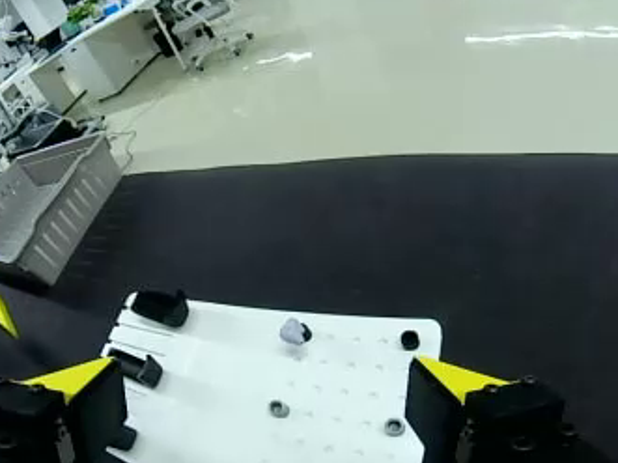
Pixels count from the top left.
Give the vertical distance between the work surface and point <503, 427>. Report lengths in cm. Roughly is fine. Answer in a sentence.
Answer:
Point <503, 427> is 17 centimetres above the work surface.
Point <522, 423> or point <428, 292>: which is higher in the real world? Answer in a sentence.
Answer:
Of point <522, 423> and point <428, 292>, point <522, 423> is higher.
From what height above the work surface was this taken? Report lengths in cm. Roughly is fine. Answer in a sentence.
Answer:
The lens's height over the work surface is 26 centimetres.
